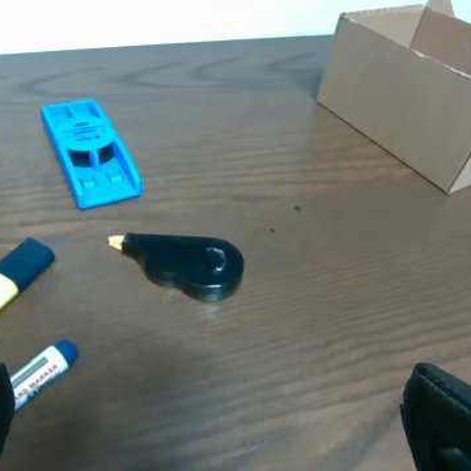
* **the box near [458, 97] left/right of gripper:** right
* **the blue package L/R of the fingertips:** left
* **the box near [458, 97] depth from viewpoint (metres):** 0.346
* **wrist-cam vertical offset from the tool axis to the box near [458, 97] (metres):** 0.022 up
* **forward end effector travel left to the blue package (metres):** 0.271
